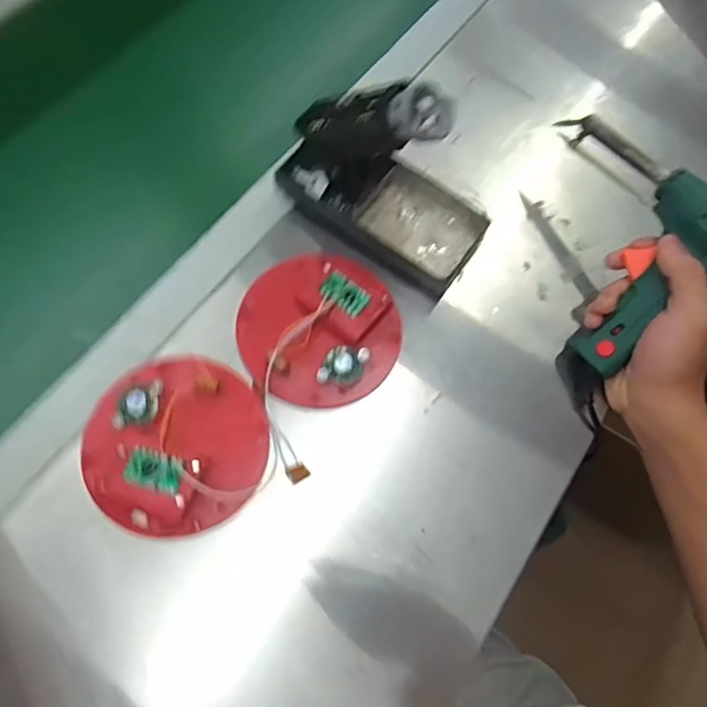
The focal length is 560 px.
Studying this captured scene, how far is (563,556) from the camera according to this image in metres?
1.004

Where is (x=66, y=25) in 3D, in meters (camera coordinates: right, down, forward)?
(-0.278, -0.318, 0.542)

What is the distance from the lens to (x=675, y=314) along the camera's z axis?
14.75 inches

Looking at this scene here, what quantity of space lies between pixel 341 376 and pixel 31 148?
1.277 ft

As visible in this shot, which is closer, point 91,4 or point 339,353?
point 339,353

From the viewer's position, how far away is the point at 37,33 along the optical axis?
0.531 meters

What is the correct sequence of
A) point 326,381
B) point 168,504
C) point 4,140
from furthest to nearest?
point 4,140 → point 326,381 → point 168,504

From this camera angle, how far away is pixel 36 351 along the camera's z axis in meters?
0.516

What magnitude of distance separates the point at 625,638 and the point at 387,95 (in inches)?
40.29

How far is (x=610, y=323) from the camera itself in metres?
0.411

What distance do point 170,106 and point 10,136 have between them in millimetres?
154

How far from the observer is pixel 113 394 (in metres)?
0.388

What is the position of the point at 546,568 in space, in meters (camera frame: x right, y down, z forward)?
(0.348, 0.387, 1.006)

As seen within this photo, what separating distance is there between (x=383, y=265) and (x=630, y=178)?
0.201 meters

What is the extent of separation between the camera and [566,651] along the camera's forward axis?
3.251 feet

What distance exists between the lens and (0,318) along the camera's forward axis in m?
0.500

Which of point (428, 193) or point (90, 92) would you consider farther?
point (90, 92)

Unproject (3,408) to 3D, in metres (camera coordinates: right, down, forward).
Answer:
(-0.303, 0.048, 0.484)

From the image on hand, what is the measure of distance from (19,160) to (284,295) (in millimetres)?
314

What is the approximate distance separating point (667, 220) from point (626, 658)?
88.3 centimetres

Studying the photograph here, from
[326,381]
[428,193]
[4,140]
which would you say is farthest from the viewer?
[4,140]

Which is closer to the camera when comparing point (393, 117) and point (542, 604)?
point (393, 117)

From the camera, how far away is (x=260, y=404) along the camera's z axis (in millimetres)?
396
